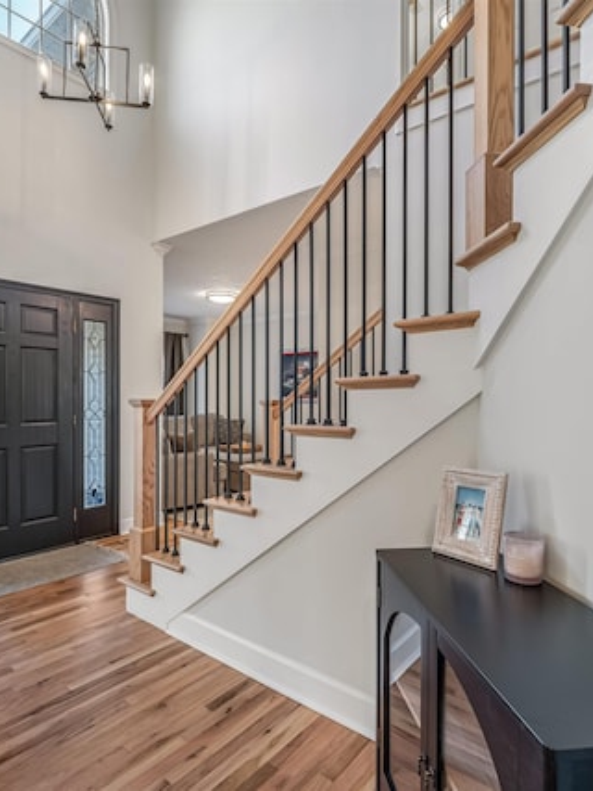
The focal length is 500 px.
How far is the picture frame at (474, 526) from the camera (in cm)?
137.5
